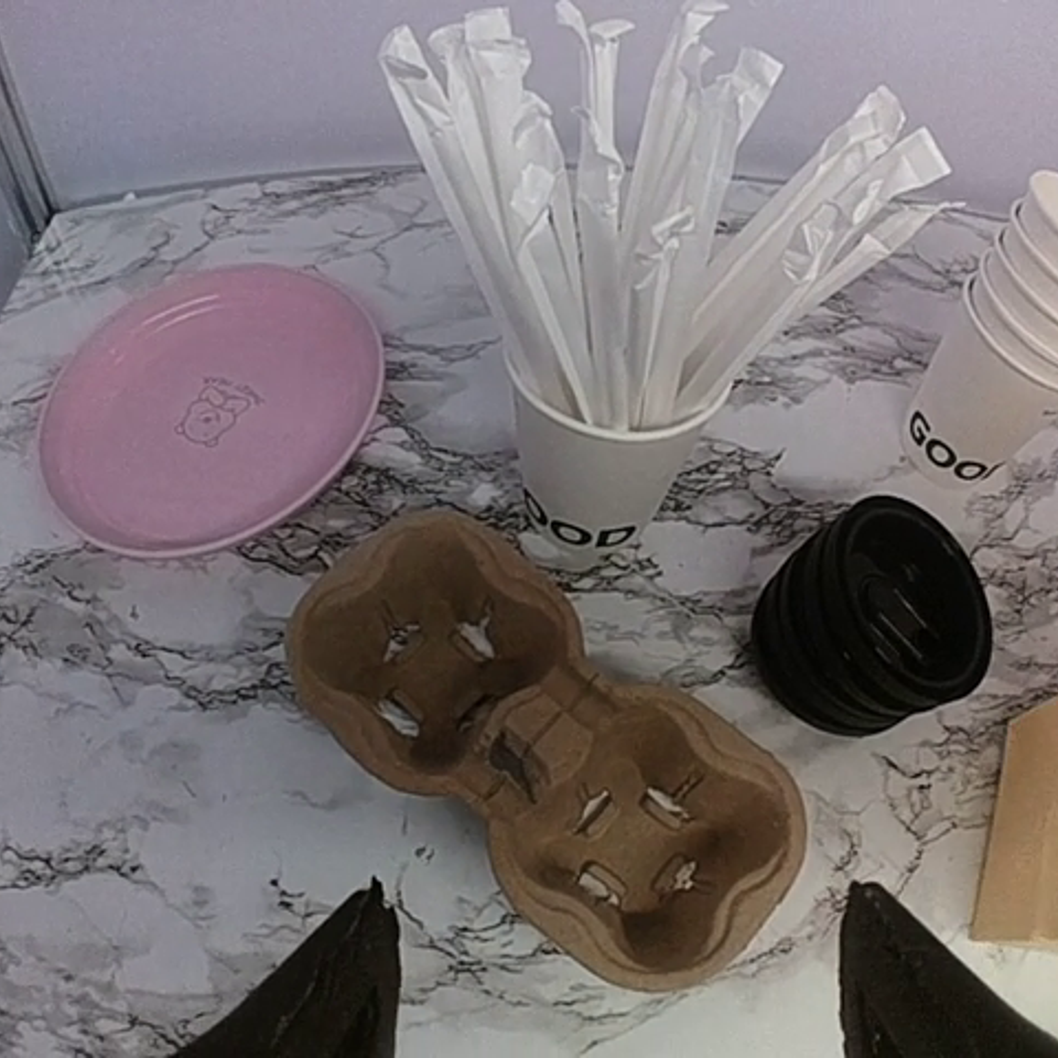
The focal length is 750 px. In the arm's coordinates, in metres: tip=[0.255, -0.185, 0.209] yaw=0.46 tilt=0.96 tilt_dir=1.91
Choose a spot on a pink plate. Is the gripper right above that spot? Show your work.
Pink plate: at (217, 402)
Spot straight below the gripper: (546, 932)
Error right in the picture ~ -0.188 m
Error up in the picture ~ 0.252 m
Picture right, in the arm's axes = (cos(yaw), sin(yaw)) = (cos(0.46), sin(0.46)) = (0.896, 0.444)
Picture up, in the arm's axes = (-sin(yaw), cos(yaw)) = (-0.444, 0.896)
Move = error right * picture right + error up * picture up = -0.188 * (0.896, 0.444) + 0.252 * (-0.444, 0.896) = (-0.280, 0.142) m
Goal = tip + move = (0.255, -0.185) + (-0.280, 0.142) = (-0.025, -0.043) m
Length of the move = sqrt((-0.280)**2 + 0.142**2) = 0.314 m
Lined up (within 0.02 m)? 0.314 >= 0.02, so no
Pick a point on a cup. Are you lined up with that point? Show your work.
Cup: at (981, 402)
Spot straight below the gripper: (546, 932)
Error right in the picture ~ 0.212 m
Error up in the picture ~ 0.231 m
Picture right, in the arm's axes = (cos(yaw), sin(yaw)) = (cos(0.46), sin(0.46)) = (0.896, 0.444)
Picture up, in the arm's axes = (-sin(yaw), cos(yaw)) = (-0.444, 0.896)
Move = error right * picture right + error up * picture up = 0.212 * (0.896, 0.444) + 0.231 * (-0.444, 0.896) = (0.087, 0.301) m
Goal = tip + move = (0.255, -0.185) + (0.087, 0.301) = (0.342, 0.116) m
Length of the move = sqrt(0.087**2 + 0.301**2) = 0.313 m
Lined up (within 0.02 m)? 0.313 >= 0.02, so no
